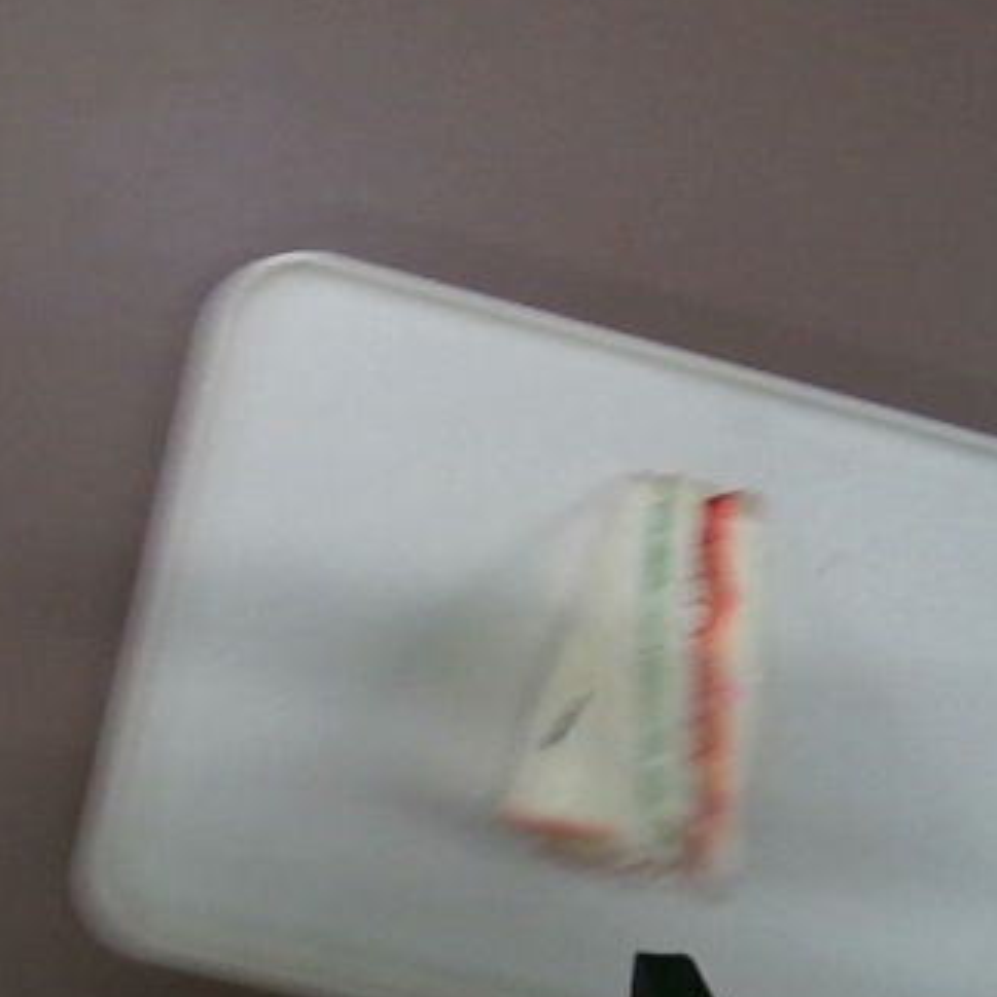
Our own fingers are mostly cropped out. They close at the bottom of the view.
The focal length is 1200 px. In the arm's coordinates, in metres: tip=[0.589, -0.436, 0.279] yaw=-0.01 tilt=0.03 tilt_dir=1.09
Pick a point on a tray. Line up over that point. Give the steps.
Tray: at (341, 603)
Spot straight below the gripper: (328, 620)
Error right in the image ≈ 0.005 m
Error up in the image ≈ 0.006 m
Image right, in the arm's axes = (cos(yaw), sin(yaw)) = (cos(-0.01), sin(-0.01)) = (1.000, -0.010)
Image up, in the arm's axes = (-sin(yaw), cos(yaw)) = (0.010, 1.000)
Move = error right × image right + error up × image up = 0.005 × (1.000, -0.010) + 0.006 × (0.010, 1.000) = (0.005, 0.006) m
Goal = tip + move = (0.589, -0.436) + (0.005, 0.006) = (0.594, -0.430) m
Length of the move = √(0.005² + 0.006²) = 0.008 m
Already lined up (within 0.02 m)? 0.008 < 0.02, so yes
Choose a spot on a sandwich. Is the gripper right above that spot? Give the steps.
Sandwich: at (646, 696)
Spot straight below the gripper: (328, 620)
Error right in the image ≈ 0.118 m
Error up in the image ≈ -0.030 m
Image right, in the arm's axes = (cos(yaw), sin(yaw)) = (cos(-0.01), sin(-0.01)) = (1.000, -0.010)
Image up, in the arm's axes = (-sin(yaw), cos(yaw)) = (0.010, 1.000)
Move = error right × image right + error up × image up = 0.118 × (1.000, -0.010) + (-0.030) × (0.010, 1.000) = (0.118, -0.031) m
Goal = tip + move = (0.589, -0.436) + (0.118, -0.031) = (0.707, -0.467) m
Length of the move = √(0.118² + (-0.031)²) = 0.122 m
Lined up (within 0.02 m)? 0.122 ≥ 0.02, so no
